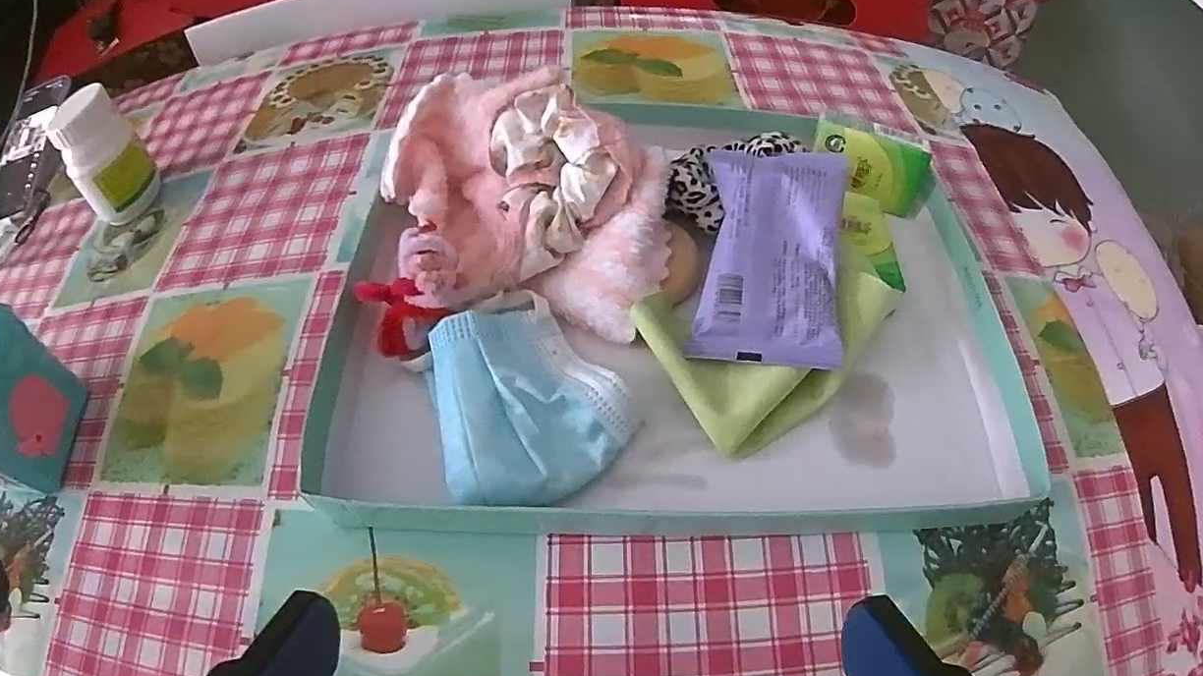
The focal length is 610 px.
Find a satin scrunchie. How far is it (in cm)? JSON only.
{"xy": [565, 170], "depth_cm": 23.4}
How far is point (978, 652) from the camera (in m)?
0.189
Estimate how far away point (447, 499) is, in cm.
22.6
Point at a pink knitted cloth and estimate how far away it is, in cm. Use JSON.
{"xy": [457, 160], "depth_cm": 26.7}
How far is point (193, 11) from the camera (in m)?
0.423
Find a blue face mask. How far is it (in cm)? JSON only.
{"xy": [526, 416], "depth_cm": 21.9}
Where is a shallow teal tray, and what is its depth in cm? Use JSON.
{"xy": [673, 522], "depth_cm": 20.8}
